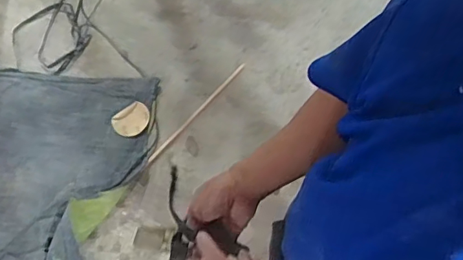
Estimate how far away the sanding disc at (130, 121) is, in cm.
159.8
